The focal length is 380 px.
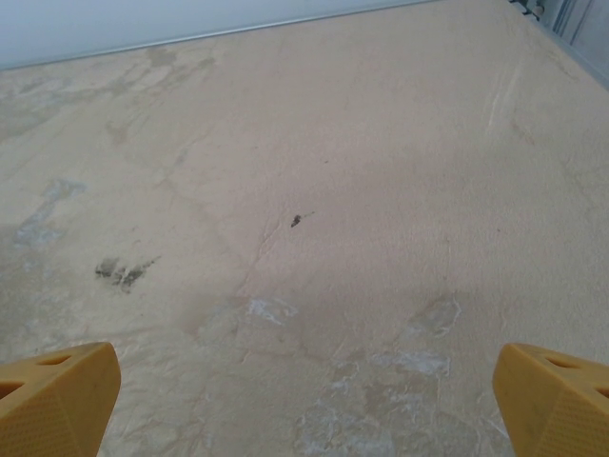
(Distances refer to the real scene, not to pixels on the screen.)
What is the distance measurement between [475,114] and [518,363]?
0.685 feet

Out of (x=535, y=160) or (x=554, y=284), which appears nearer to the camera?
(x=554, y=284)

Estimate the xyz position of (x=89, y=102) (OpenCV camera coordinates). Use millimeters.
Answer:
(-182, -106, 318)

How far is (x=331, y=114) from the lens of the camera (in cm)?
26.8

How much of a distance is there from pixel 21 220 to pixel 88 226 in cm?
4.9

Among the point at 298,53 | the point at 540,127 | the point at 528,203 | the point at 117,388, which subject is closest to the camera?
the point at 117,388

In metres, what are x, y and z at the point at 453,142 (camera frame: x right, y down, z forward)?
(0.096, -0.053, 0.237)

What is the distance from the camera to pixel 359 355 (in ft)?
0.526

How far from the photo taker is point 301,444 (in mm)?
142

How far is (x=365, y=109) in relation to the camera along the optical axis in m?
0.269

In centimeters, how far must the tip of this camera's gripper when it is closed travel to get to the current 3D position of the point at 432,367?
8.4

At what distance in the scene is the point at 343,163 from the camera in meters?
0.235

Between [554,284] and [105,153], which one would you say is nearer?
[554,284]

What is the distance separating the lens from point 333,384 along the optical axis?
154mm

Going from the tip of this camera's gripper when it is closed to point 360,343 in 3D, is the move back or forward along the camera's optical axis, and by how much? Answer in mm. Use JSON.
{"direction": "forward", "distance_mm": 70}

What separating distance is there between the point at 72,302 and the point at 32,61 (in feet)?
1.067

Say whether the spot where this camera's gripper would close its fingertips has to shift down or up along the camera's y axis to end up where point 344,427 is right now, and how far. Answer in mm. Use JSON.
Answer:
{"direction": "down", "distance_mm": 44}

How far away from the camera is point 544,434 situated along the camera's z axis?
7.6 centimetres

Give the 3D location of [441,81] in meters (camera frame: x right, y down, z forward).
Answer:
(0.104, -0.108, 0.279)

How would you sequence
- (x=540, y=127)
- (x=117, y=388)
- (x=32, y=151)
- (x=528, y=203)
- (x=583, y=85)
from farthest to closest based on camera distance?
(x=32, y=151), (x=583, y=85), (x=540, y=127), (x=528, y=203), (x=117, y=388)

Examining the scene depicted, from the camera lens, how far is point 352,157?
0.238 m

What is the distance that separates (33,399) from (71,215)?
19.5 centimetres

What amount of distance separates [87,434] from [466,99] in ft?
0.914

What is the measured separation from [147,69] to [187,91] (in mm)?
66

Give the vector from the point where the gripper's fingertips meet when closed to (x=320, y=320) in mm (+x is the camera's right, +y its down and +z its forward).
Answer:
(8, 9, 78)

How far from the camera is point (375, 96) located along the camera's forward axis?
0.276 m

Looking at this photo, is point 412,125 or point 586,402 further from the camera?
point 412,125
